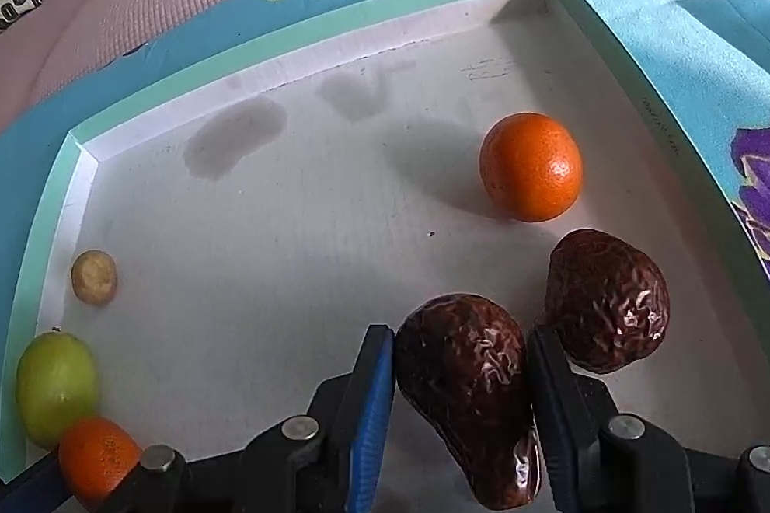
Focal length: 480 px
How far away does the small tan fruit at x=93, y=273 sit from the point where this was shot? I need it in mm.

164 mm

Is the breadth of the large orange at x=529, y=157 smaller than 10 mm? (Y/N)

N

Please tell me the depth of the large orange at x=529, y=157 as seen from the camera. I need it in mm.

141 mm

